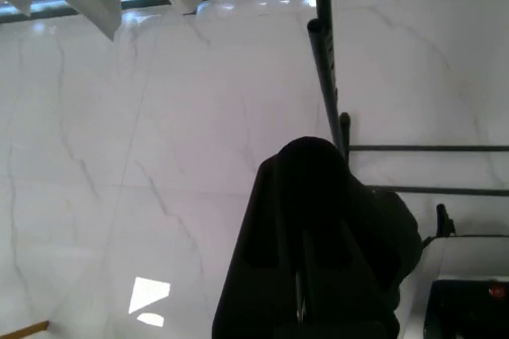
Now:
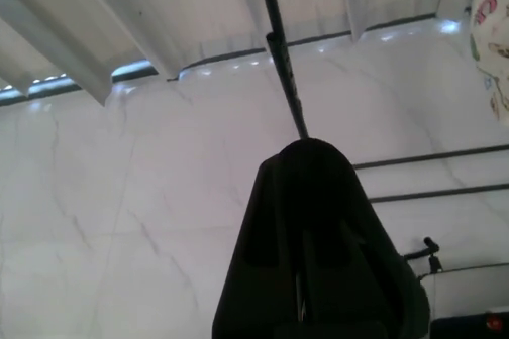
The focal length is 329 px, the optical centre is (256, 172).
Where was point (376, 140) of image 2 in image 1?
[413, 119]
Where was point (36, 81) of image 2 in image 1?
out of view
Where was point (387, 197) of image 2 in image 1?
[409, 187]
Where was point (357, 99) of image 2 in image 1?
[399, 65]
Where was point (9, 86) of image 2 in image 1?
[8, 2]
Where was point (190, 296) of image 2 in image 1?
[195, 259]
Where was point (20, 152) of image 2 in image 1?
[25, 82]
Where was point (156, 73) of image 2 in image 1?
[170, 4]
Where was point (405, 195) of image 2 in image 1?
[434, 187]
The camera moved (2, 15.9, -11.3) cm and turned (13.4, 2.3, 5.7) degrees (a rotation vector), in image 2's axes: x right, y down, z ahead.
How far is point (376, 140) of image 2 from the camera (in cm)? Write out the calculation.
Match in image 1: (413, 119)
Lens distortion: small
Without the rotation = (413, 119) rotated by (-13.4, -2.3, -5.7) degrees = (393, 182)
Disparity in y = 182 - 140 = 42 px
Pixels from centre = 182 - 172 = 10 px
Depth = (focal length * move down - pixels from centre * move ahead) / disparity = (329 * 15.9 - 10 * (-11.3)) / 42 = (5231.1 - (-113)) / 42 = 5344.1 / 42 = 127.2 cm
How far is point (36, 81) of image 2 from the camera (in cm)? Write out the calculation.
Match in image 1: out of view, so can't triangulate
Depth by eye ~ 185.7 cm
